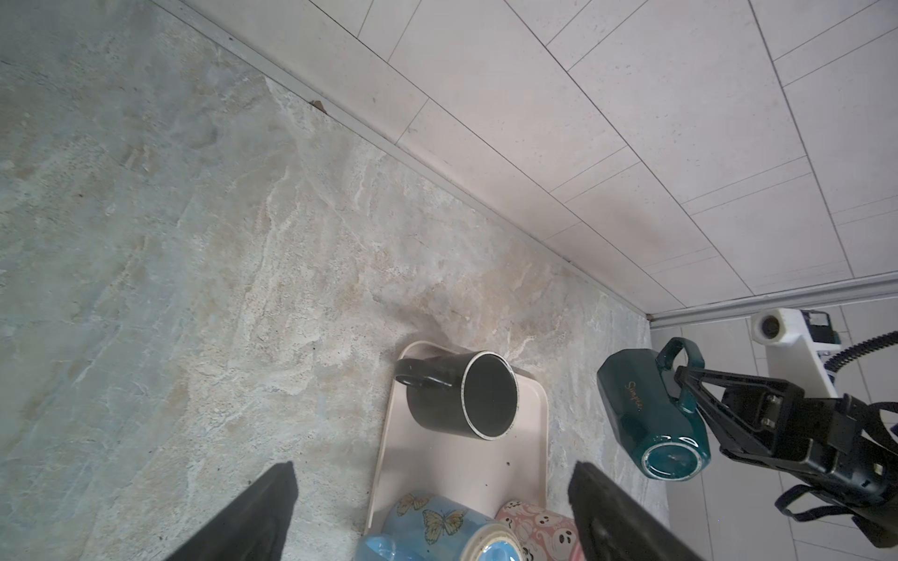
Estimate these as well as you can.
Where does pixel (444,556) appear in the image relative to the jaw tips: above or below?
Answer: below
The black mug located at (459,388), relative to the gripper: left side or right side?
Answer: right
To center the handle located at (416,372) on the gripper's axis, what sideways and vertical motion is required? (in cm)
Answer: left by 1.4, down by 10.2
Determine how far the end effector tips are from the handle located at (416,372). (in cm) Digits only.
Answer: 20.0
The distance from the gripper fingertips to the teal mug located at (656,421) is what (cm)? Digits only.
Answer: 29.2
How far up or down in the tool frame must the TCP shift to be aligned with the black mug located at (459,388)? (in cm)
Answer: down by 11.1
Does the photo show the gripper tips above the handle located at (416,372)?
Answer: no
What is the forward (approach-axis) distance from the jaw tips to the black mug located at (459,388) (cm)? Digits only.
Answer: 16.1
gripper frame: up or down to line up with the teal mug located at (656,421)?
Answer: down
